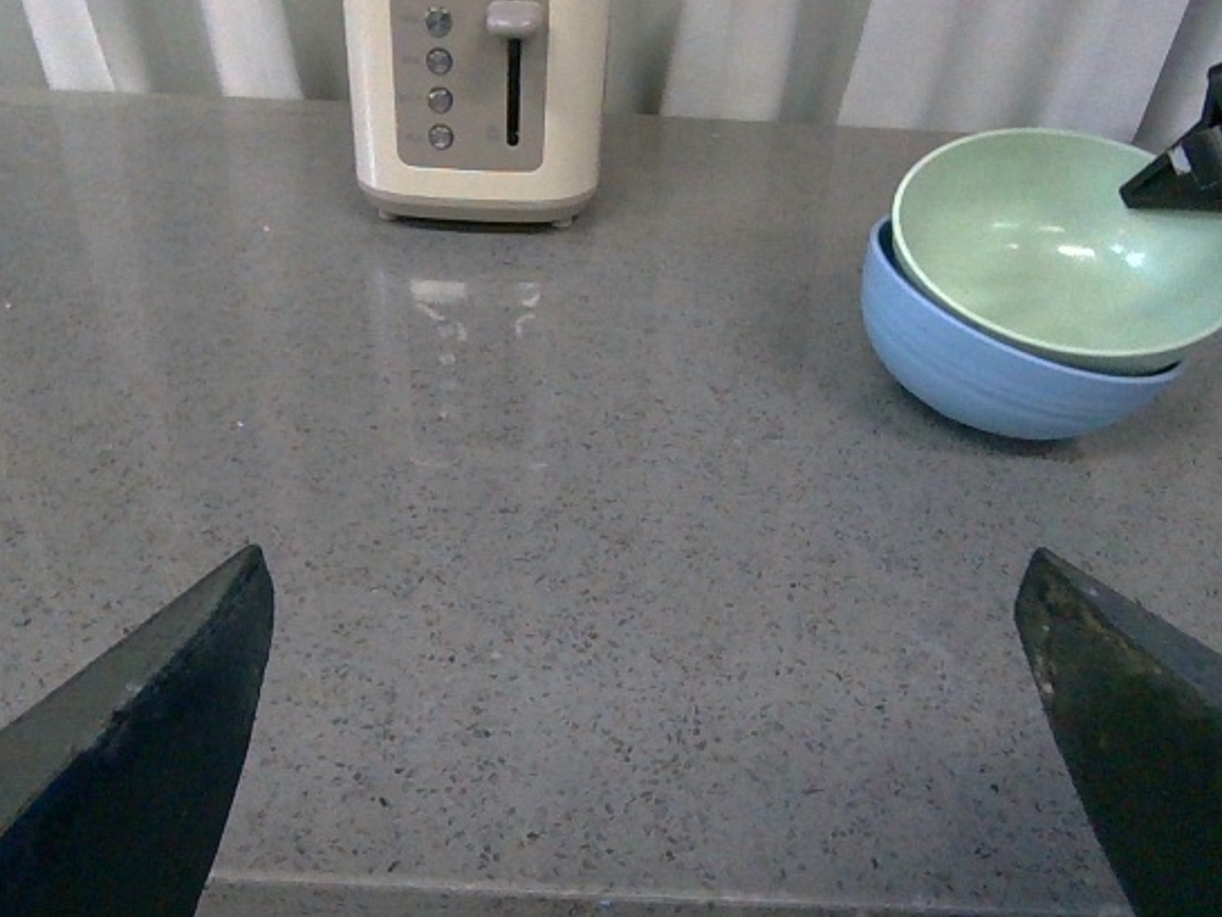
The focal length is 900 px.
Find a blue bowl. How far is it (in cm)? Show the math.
Pixel: (980, 380)
Endpoints: (861, 290), (1122, 418)
Span in pixels = √((1122 − 861)² + (418 − 290)²) = 291 px
Real span ≈ 11.4 cm
Distance from the camera = focal length × real span / span in pixels = 900 × 11.4 / 291 = 35.3 cm
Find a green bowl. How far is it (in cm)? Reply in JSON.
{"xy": [1014, 227], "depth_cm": 41.7}
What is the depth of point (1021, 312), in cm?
40.6
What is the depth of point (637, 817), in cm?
23.3
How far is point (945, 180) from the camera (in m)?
0.41
